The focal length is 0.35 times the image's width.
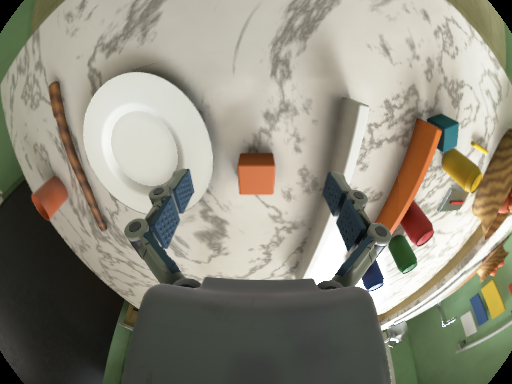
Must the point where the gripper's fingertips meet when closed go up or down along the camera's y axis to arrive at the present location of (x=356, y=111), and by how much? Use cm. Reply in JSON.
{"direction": "up", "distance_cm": 8.5}

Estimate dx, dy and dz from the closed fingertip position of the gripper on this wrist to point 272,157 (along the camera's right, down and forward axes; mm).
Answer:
(21, -39, 109)

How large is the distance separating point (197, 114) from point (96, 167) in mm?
240

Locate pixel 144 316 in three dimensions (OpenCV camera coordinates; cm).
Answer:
(-3.2, 3.6, 3.6)

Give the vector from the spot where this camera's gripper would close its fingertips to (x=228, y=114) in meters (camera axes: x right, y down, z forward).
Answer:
(-0.040, -0.097, 0.090)

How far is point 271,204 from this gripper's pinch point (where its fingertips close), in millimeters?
188

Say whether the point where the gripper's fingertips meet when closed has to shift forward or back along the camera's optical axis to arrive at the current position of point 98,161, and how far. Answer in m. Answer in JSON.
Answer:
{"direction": "forward", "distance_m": 0.105}

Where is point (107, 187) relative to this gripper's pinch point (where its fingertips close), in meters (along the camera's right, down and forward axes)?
(-0.299, 0.000, 0.138)

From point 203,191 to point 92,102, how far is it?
0.247 metres

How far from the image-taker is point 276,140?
0.252 metres

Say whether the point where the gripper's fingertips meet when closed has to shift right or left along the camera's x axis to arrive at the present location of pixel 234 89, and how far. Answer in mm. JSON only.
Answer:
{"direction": "left", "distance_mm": 30}

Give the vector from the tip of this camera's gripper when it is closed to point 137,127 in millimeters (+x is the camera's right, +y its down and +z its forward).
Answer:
(-187, -92, 89)

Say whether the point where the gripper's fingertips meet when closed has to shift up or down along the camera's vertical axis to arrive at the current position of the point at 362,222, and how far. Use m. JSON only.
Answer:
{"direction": "down", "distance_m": 0.026}

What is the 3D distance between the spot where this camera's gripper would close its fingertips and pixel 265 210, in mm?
198

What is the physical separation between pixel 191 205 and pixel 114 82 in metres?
0.238

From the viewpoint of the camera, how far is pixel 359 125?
180 millimetres

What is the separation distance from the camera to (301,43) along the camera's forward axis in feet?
0.552

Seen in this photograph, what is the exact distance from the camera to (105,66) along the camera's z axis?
16.4cm

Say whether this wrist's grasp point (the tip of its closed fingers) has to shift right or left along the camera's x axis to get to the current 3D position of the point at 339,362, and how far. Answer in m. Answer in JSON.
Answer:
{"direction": "right", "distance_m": 0.019}

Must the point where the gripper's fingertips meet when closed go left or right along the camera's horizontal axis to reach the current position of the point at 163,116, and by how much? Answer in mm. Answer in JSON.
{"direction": "left", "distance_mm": 129}
